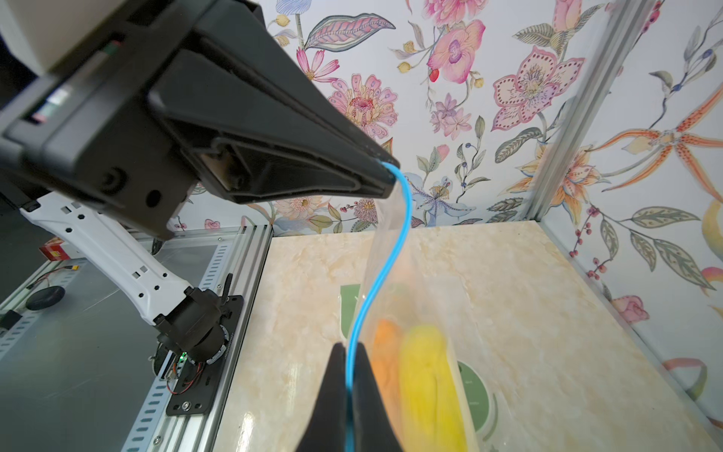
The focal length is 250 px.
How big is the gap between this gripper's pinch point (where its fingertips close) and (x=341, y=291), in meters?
0.47

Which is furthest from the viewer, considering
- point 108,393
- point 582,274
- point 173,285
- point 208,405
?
point 582,274

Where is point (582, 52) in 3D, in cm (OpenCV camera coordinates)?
(43.6, -29.0, 47.9)

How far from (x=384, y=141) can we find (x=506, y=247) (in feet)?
1.23

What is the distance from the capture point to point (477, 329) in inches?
18.54

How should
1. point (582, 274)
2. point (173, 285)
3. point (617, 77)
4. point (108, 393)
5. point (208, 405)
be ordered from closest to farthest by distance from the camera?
point (173, 285) < point (208, 405) < point (108, 393) < point (617, 77) < point (582, 274)

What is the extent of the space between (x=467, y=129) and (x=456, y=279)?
1.018ft

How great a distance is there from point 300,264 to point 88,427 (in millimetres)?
413

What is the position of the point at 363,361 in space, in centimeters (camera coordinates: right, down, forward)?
(0.3, 4.3, 8.1)

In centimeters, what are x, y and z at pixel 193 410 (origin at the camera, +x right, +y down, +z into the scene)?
(-25.4, 28.6, 40.1)

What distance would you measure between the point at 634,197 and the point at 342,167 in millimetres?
620

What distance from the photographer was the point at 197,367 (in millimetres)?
444

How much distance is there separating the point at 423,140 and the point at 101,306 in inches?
31.38

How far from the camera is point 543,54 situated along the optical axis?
0.48 metres

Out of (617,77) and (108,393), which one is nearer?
(108,393)

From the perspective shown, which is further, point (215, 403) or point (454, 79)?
point (454, 79)

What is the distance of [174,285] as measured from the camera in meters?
0.37

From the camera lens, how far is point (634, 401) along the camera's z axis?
1.239 ft

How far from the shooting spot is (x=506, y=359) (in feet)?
1.42

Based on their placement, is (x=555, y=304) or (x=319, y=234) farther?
(x=319, y=234)

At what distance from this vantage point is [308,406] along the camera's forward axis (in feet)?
1.32

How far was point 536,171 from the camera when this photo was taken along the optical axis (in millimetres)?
628

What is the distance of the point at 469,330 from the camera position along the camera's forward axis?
47.0 cm

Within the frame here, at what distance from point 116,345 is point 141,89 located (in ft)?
2.12

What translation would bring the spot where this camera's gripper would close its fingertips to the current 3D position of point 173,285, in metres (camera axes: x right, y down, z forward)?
(-0.266, 0.044, 0.277)

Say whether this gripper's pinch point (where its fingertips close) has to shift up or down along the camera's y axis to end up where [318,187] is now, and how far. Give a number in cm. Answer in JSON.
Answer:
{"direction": "up", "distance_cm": 6.2}

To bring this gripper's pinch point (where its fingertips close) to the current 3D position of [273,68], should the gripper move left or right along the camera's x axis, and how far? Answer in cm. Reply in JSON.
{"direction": "left", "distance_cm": 2.5}
